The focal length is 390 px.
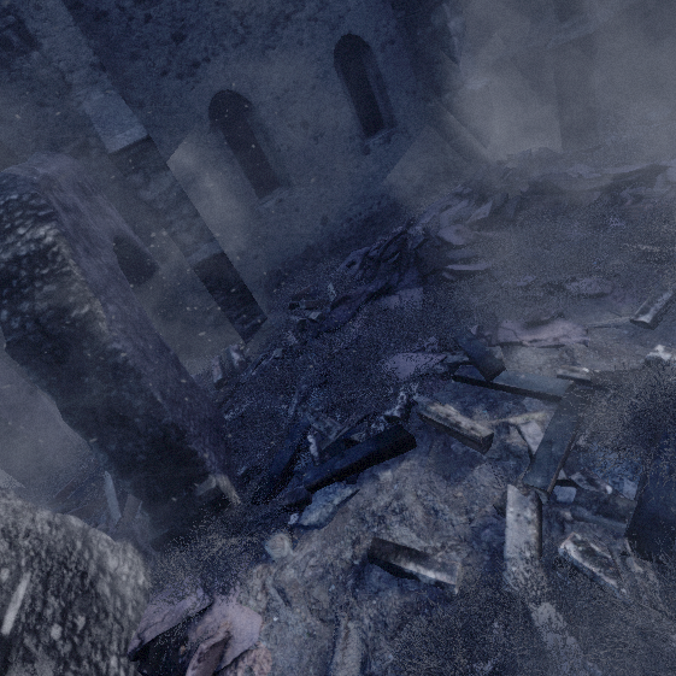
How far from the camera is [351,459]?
404 centimetres

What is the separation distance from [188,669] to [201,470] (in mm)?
1622

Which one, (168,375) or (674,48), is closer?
(168,375)

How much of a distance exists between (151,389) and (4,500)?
135 cm

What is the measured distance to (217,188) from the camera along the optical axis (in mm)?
7953

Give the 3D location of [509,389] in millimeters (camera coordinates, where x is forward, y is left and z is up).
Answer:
(4043, -1824, -557)

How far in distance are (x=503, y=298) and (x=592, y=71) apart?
5.28m

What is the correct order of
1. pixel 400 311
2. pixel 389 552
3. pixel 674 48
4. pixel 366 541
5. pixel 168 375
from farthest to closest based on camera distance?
pixel 674 48 > pixel 400 311 > pixel 168 375 > pixel 366 541 > pixel 389 552

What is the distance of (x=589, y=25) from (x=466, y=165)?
3177 millimetres

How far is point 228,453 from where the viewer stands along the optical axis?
485 centimetres

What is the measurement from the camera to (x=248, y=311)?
282 inches

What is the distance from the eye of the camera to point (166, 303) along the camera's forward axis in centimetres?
775

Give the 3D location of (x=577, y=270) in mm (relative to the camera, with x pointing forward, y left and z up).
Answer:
(4905, -3082, 859)

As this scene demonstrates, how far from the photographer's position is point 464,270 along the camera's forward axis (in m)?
5.73

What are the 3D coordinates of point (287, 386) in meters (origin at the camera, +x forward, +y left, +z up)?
(5.67, 0.74, -0.72)

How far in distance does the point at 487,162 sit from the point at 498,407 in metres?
7.10

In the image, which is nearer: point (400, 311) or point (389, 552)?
point (389, 552)

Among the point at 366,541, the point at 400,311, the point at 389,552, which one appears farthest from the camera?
the point at 400,311

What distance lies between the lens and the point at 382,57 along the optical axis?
8468mm

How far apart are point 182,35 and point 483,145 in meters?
6.35

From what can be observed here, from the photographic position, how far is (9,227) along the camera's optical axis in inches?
151

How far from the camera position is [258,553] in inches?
145

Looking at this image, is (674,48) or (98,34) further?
(674,48)
